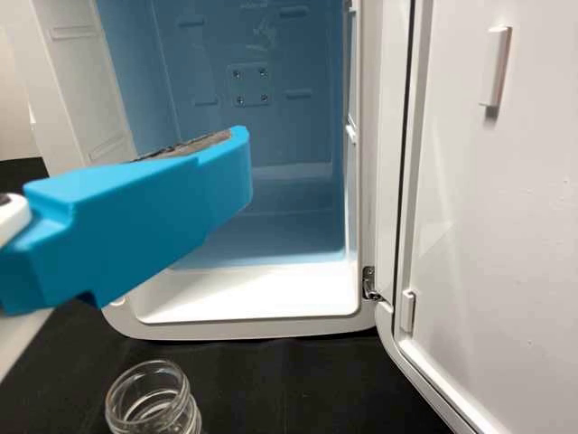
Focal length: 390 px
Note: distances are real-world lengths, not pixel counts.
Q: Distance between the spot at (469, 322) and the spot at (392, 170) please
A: about 4.3 inches
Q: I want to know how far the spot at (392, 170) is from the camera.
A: about 10.9 inches
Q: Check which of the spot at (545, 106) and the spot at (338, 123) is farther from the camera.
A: the spot at (338, 123)
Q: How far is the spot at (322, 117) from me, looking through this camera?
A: about 19.8 inches
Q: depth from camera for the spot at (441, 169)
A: about 9.4 inches
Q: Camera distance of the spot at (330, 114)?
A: about 19.8 inches
